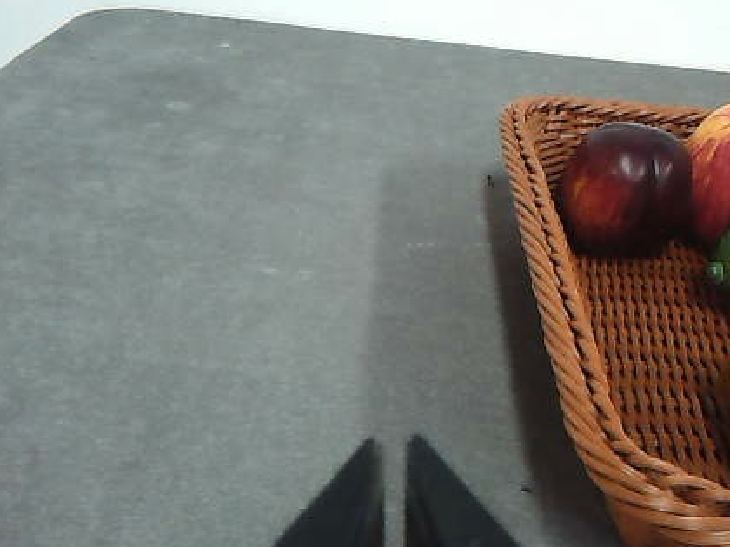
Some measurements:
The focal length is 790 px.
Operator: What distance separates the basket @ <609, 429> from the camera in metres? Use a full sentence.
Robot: Along the camera's viewing axis, the basket @ <609, 429> is 0.208 metres out.
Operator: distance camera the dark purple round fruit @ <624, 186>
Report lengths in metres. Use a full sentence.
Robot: From the viewpoint of this photo, the dark purple round fruit @ <624, 186> is 0.356 metres away.
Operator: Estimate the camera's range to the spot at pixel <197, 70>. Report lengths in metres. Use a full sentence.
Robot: The camera depth at the spot at pixel <197, 70> is 0.587 metres.
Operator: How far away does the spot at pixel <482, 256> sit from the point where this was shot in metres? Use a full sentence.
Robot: The distance between the camera and the spot at pixel <482, 256> comes out to 0.394 metres.
